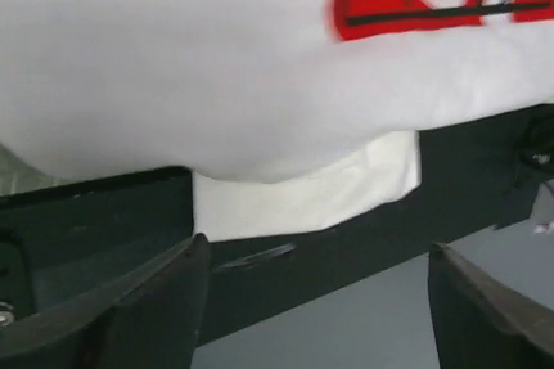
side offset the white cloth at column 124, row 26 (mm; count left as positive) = +90
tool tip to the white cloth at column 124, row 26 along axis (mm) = 113
